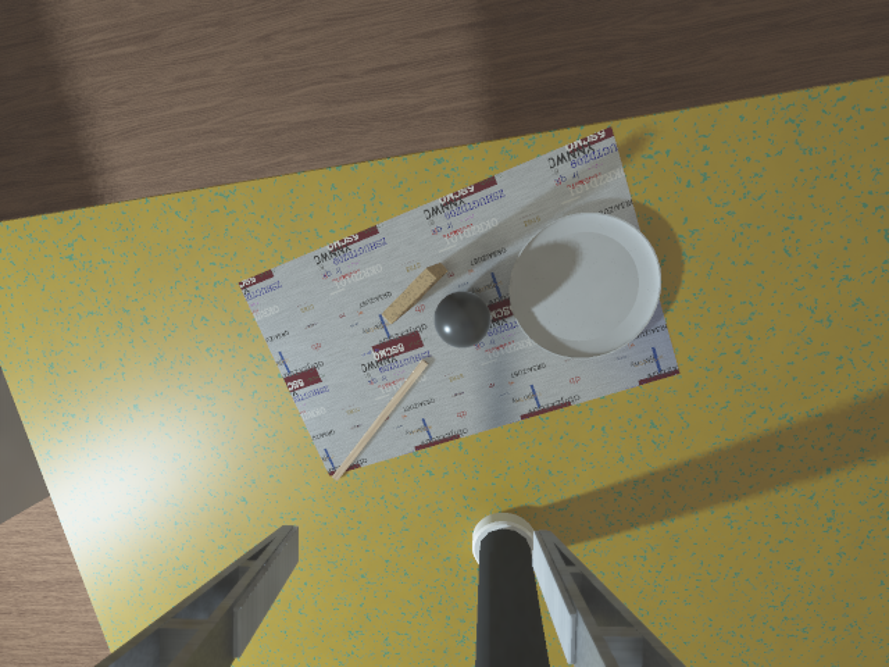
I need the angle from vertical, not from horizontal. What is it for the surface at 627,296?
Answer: Approx. 90°.
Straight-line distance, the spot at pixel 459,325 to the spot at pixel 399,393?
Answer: Approx. 0.149 m.
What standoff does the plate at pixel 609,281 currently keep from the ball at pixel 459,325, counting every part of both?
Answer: Approx. 0.029 m.
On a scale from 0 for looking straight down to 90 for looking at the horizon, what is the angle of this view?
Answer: Approx. 15°.
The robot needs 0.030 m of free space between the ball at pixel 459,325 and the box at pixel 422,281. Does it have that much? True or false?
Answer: False.
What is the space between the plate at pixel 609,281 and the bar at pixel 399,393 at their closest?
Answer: Approx. 0.125 m.
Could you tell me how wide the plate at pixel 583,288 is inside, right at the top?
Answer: Approx. 0.167 m.
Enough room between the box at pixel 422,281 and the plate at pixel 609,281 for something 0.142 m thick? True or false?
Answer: False.
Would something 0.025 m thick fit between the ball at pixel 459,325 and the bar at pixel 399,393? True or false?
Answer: True.
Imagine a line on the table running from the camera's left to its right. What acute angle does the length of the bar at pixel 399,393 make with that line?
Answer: Approx. 53°.
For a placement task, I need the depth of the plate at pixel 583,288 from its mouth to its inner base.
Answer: Approx. 0.010 m.
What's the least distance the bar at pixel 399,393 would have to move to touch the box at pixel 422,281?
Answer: Approx. 0.068 m.
